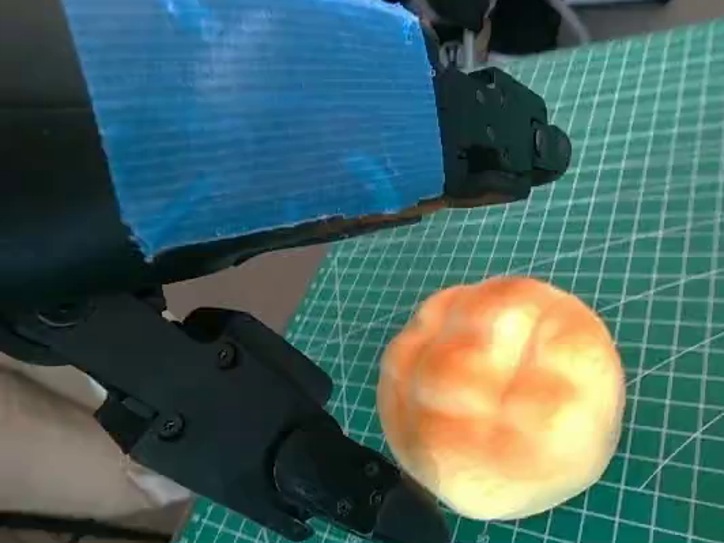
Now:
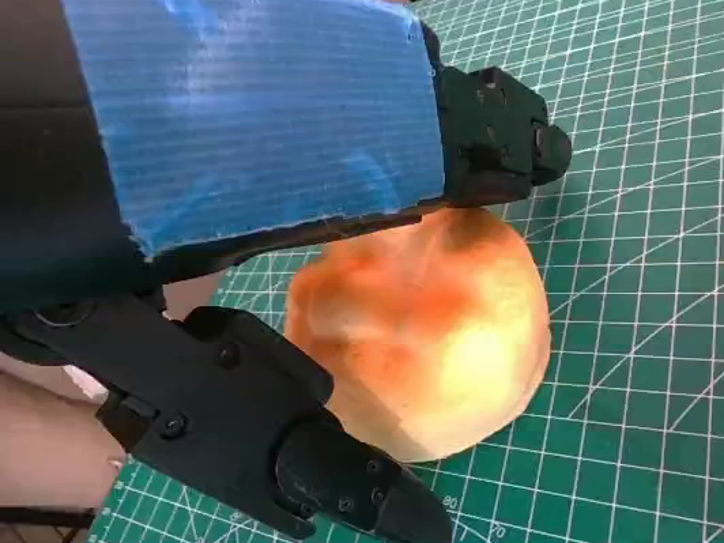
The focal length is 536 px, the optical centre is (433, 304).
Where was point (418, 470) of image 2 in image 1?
[496, 526]
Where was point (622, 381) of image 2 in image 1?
[690, 459]
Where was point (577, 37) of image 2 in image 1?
[637, 123]
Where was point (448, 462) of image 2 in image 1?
[527, 521]
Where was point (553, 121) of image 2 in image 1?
[616, 203]
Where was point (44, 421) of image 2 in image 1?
[63, 429]
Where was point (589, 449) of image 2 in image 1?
[662, 520]
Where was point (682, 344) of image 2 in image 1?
out of view
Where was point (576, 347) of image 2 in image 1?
[645, 423]
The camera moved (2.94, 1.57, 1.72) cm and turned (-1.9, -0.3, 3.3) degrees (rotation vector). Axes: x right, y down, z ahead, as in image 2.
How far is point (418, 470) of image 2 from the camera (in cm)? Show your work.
In image 1: (496, 526)
Lens distortion: small
Corrected for the turn = (496, 526) rotated by (1.9, 0.3, -3.3) degrees = (510, 502)
Disparity in x = 510 - 418 = 92 px
Pixels from centre = 510 - 433 = 77 px
Depth = (focal length × move right - pixels from centre × move ahead) / disparity = (536 × 2.94 - 77 × 1.72) / 92 = (1575.84 - 132.44) / 92 = 1443.4 / 92 = 15.7 cm
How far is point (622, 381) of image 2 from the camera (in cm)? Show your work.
In image 1: (690, 459)
Lens distortion: small
Corrected for the turn = (690, 459) rotated by (1.9, 0.3, -3.3) degrees = (699, 425)
Disparity in x = 699 - 622 = 77 px
Pixels from centre = 699 - 433 = 266 px
Depth = (focal length × move right - pixels from centre × move ahead) / disparity = (536 × 2.94 - 266 × 1.72) / 77 = (1575.84 - 457.52) / 77 = 1118.32 / 77 = 14.5 cm
